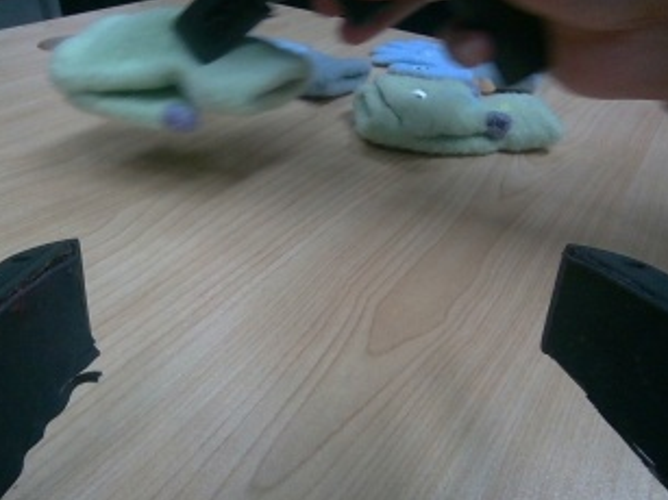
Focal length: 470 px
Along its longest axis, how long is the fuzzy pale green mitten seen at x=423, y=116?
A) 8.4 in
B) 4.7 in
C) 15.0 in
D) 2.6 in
B) 4.7 in
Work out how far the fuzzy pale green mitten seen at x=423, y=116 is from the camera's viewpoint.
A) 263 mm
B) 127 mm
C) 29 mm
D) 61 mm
A) 263 mm
